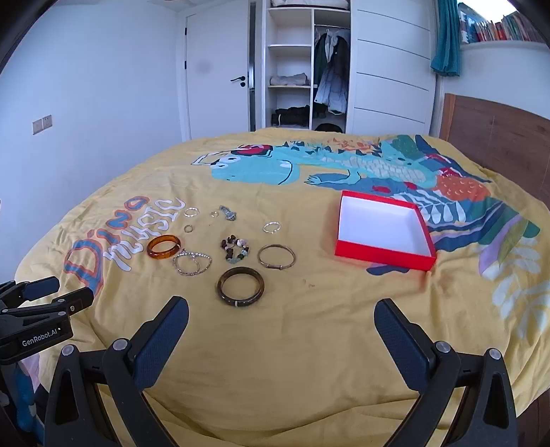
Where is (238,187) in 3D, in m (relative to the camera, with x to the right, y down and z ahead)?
(-0.107, -0.104, 0.627)

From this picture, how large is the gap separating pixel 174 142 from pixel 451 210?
102.19 inches

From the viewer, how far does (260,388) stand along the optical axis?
7.80 inches

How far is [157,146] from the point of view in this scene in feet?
6.46

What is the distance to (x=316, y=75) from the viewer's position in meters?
1.43

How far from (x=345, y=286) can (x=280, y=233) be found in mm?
179

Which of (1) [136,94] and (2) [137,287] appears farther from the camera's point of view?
(1) [136,94]

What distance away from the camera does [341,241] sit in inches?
14.50

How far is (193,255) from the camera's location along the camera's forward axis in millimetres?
392

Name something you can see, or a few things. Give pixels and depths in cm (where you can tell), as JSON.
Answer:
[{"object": "open wardrobe", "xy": [305, 65], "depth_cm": 169.4}, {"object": "white door", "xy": [220, 72], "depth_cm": 180.3}, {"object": "bedspread", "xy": [312, 349], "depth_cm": 24.0}, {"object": "wooden headboard", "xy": [507, 147]}, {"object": "dark brown bangle", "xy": [240, 287]}, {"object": "red box", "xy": [383, 234], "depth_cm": 43.5}]

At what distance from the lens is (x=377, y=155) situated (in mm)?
930

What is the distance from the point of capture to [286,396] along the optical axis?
0.19 meters

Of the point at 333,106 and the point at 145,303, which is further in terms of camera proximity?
the point at 333,106

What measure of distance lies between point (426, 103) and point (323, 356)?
1926 millimetres

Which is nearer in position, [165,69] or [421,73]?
[421,73]

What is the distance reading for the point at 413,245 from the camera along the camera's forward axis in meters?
0.40

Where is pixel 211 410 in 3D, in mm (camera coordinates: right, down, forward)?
(-74, 209, 171)

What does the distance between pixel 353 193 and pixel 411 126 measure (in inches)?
57.20
